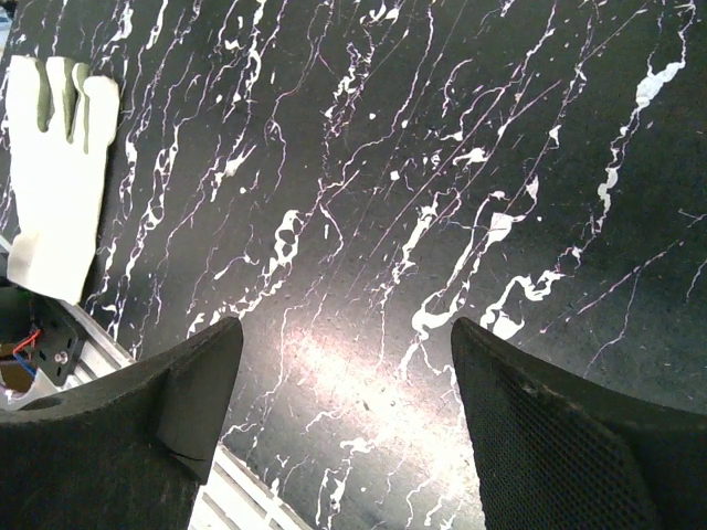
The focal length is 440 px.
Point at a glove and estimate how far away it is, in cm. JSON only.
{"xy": [62, 133], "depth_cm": 46.7}
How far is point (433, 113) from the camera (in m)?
0.289
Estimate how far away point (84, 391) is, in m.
0.082
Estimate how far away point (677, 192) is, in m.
0.226
